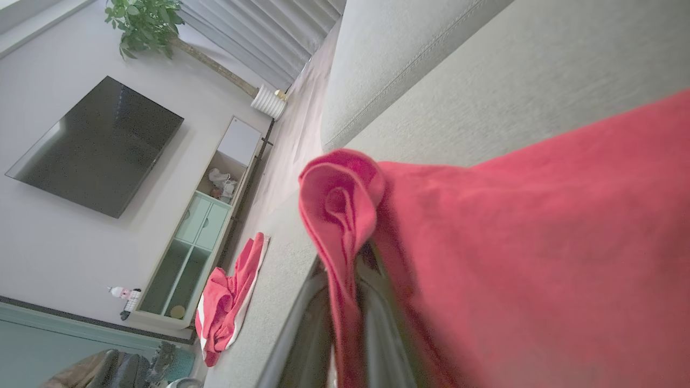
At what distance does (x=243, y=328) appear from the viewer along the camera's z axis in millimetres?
393

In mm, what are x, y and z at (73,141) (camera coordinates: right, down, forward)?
(-2132, -579, 1982)

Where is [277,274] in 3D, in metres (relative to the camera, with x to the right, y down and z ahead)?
(-0.094, 0.082, 0.368)

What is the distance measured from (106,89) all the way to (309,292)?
3297 millimetres

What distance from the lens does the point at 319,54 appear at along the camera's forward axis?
3198 millimetres

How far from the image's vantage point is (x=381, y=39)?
0.499 meters

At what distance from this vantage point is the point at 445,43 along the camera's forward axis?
397 millimetres

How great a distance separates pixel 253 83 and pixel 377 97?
3.774 metres

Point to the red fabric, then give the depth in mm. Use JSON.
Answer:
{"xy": [539, 243], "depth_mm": 101}

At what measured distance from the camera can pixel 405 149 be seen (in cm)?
25.0

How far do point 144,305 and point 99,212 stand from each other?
33.61 inches

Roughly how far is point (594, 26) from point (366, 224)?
0.633 feet

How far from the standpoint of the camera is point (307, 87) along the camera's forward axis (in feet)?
9.385

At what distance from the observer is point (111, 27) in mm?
2606

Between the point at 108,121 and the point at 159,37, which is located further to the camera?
the point at 159,37

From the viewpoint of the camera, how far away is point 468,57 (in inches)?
9.73

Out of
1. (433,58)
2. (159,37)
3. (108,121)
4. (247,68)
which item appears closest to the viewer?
(433,58)

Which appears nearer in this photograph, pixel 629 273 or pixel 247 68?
pixel 629 273
